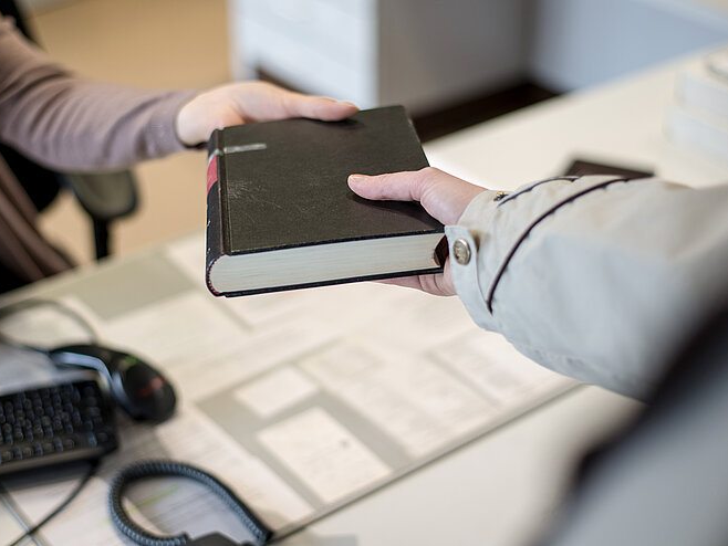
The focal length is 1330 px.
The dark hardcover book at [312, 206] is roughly one hundred sixty-five millimetres across.
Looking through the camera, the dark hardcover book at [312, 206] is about one thousand thirty-nine millimetres away.
